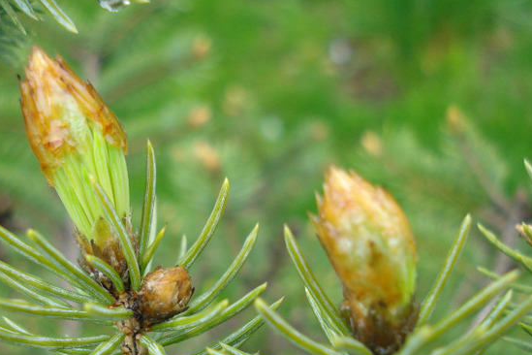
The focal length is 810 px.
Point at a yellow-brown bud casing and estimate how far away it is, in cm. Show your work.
Pixel: (75, 144)
Endpoints: (36, 47), (109, 235)
Apparent span = √((109 - 36)² + (235 - 47)²) = 202 px
Physical span ≈ 2.1 cm
Depth = focal length × physical span / apparent span = 810 × 2.1 / 202 = 8.4 cm
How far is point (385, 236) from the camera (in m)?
0.075
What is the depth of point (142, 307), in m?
0.086
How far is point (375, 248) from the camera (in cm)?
7.4
